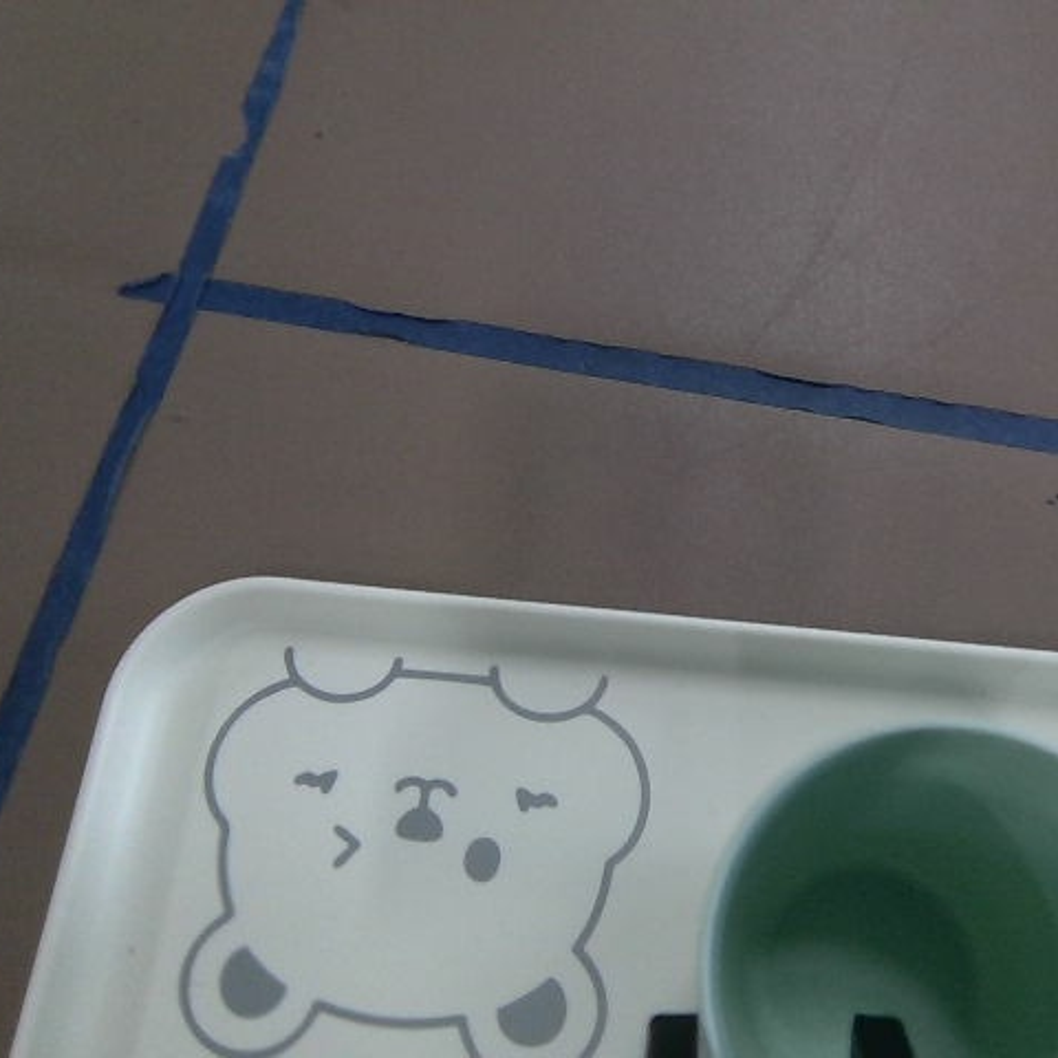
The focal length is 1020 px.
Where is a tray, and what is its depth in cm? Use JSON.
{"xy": [303, 737], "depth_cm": 23.9}
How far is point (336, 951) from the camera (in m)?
0.22
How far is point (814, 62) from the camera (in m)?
0.31
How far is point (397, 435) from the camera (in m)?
0.27
